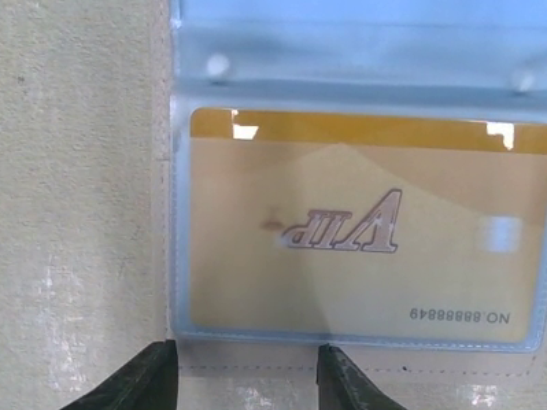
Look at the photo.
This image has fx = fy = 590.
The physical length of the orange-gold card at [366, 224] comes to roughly 8.9 cm.
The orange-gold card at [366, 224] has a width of 5.7 cm.
